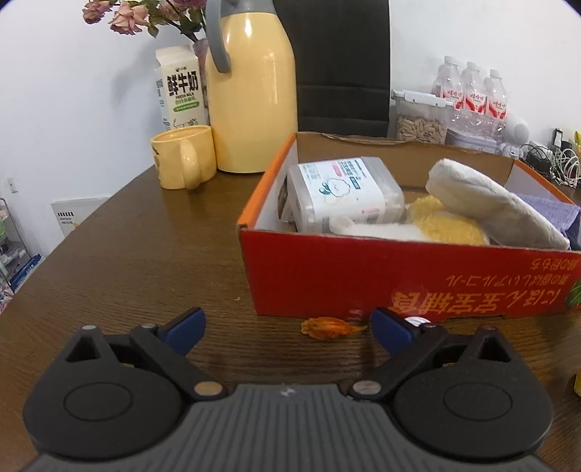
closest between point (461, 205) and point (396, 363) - Point (396, 363).
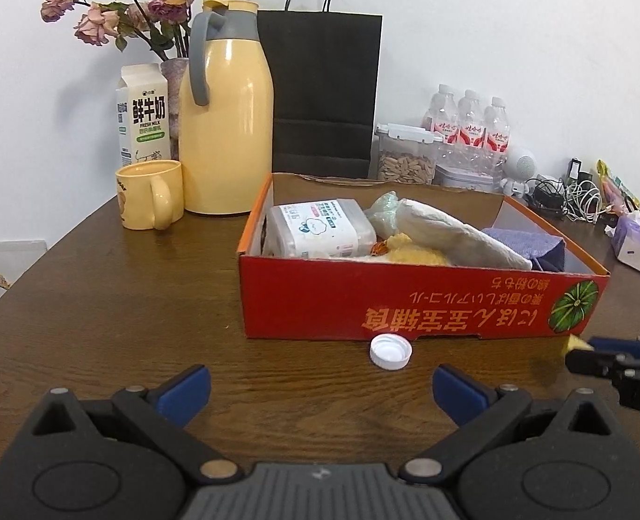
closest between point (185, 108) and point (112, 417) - Point (112, 417).
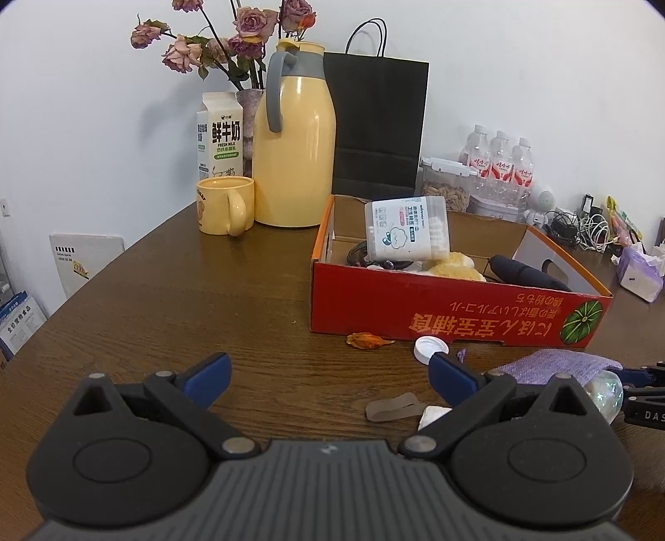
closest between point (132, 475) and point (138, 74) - Point (132, 475).
